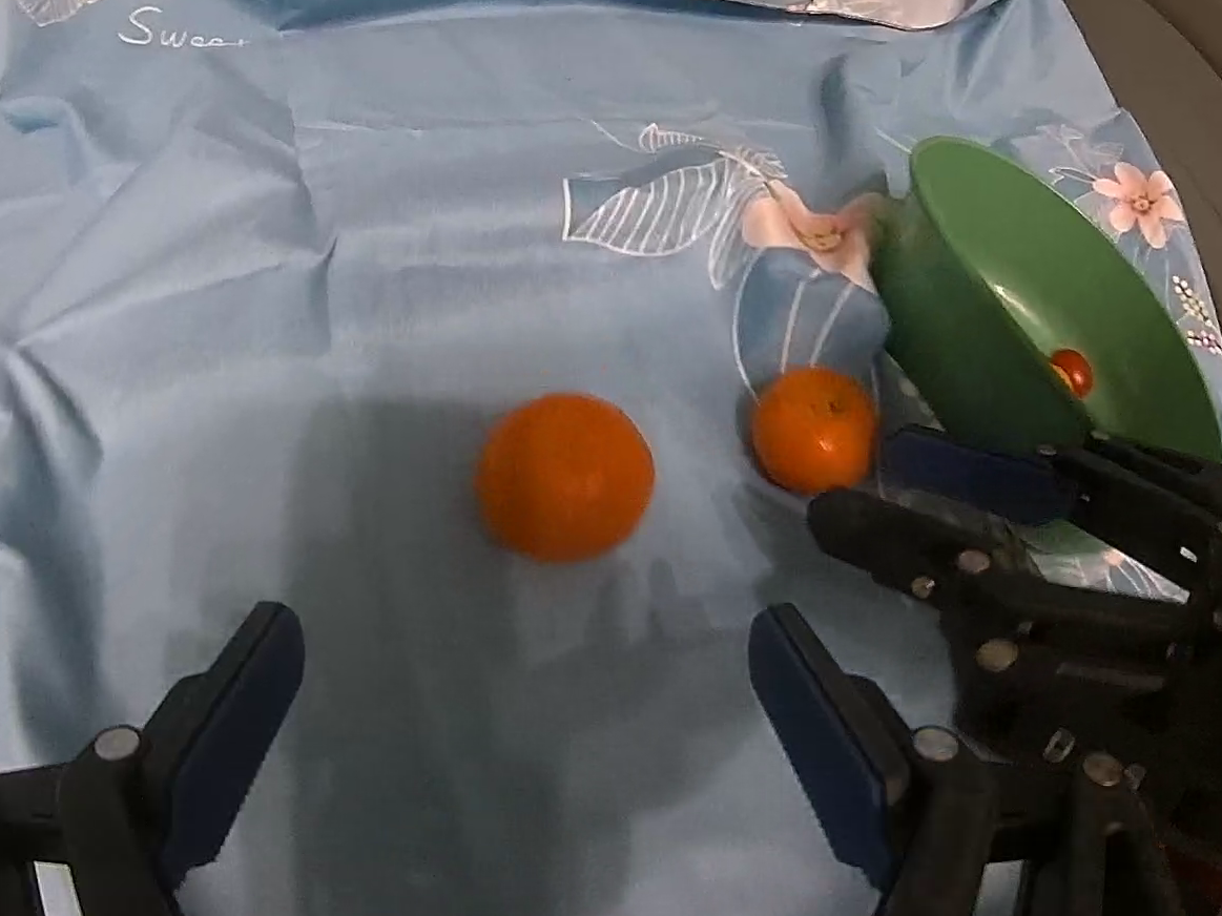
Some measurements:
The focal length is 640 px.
Would the light blue flowered cloth at pixel (202, 210) mostly fit inside a crop of the image's left half? Answer: Yes
In a horizontally flipped, selfie-style version of this photo, is the light blue flowered cloth at pixel (202, 210) on the right or left? Answer: Right
